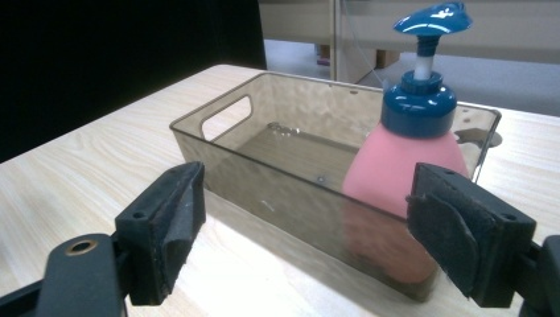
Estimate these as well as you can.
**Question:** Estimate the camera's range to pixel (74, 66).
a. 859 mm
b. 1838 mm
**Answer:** a

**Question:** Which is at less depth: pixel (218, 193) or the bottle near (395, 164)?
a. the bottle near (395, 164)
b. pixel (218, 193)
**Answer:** a

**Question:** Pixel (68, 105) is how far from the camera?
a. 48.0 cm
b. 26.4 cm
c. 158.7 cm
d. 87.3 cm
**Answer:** d

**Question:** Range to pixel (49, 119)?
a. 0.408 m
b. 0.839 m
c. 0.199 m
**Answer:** b

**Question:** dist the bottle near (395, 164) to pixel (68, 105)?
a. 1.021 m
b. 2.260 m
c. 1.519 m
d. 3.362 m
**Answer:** a

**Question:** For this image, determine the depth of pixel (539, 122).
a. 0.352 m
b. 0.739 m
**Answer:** a

